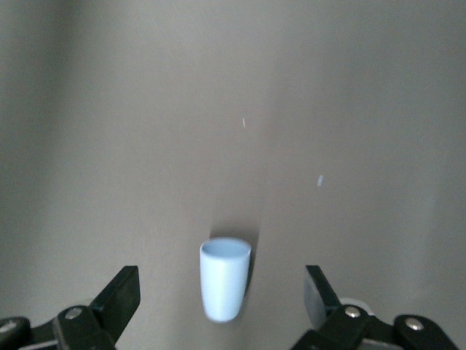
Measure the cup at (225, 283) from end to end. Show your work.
Actual size: about 12.7 cm
Edge pixels: (225, 237), (225, 321)
Size in pixels = 321 - 237 = 84 px
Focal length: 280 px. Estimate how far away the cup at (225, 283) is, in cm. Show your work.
Distance from the camera = focal length * actual size / size in pixels = 280 * 12.7 / 84 = 42.3 cm
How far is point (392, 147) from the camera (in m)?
0.477
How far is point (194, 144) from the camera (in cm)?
46.5
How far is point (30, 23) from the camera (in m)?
0.450
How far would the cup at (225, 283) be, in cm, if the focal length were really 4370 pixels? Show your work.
Distance from the camera = focal length * actual size / size in pixels = 4370 * 12.7 / 84 = 660.7 cm
